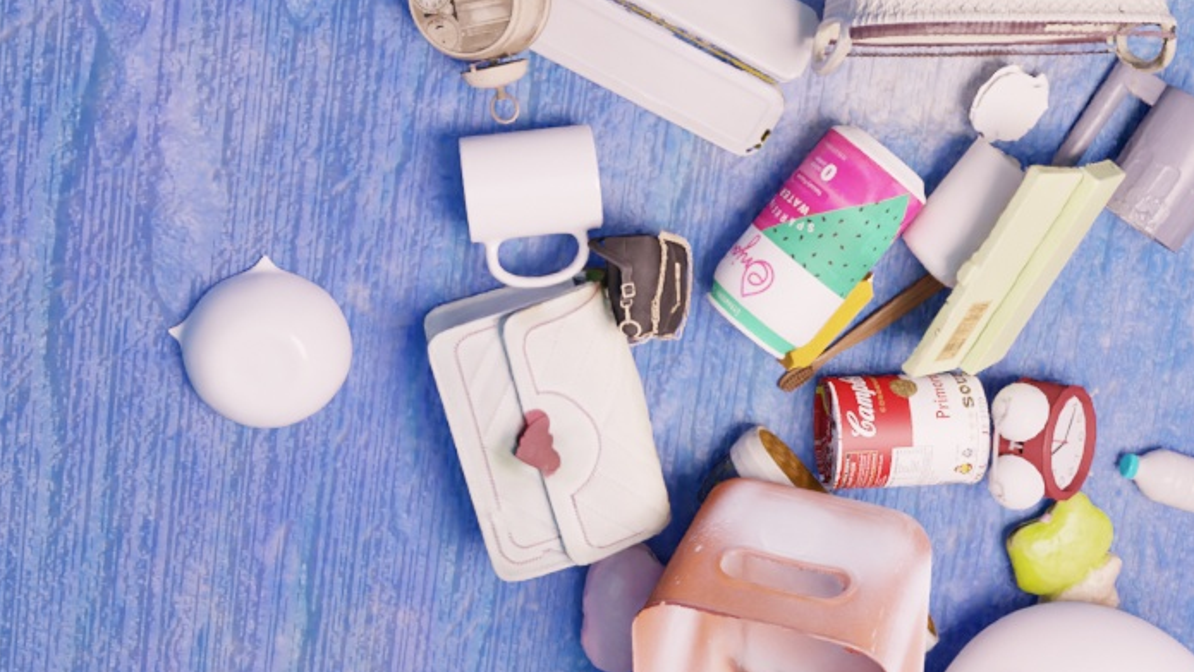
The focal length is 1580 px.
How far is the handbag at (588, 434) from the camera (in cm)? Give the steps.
Edge pixels: (505, 287), (588, 564)
Actual span ≈ 20.9 cm
Apparent span = √((588 − 505)² + (564 − 287)²) = 289 px
Distance = focal length × actual span ÷ apparent span = 1580 × 20.9 ÷ 289 = 114.3 cm
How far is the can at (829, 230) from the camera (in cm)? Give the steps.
Edge pixels: (896, 157), (748, 338)
Actual span ≈ 17.2 cm
Apparent span = √((896 − 748)² + (338 − 157)²) = 234 px
Distance = focal length × actual span ÷ apparent span = 1580 × 17.2 ÷ 234 = 116.1 cm
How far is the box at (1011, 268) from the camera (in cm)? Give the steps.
Edge pixels: (1079, 166), (939, 372)
Actual span ≈ 18.4 cm
Apparent span = √((1079 − 939)² + (372 − 166)²) = 249 px
Distance = focal length × actual span ÷ apparent span = 1580 × 18.4 ÷ 249 = 116.8 cm
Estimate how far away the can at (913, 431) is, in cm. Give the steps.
Edge pixels: (814, 434), (990, 427)
Actual span ≈ 13.5 cm
Apparent span = √((990 − 814)² + (434 − 427)²) = 176 px
Distance = focal length × actual span ÷ apparent span = 1580 × 13.5 ÷ 176 = 121.2 cm
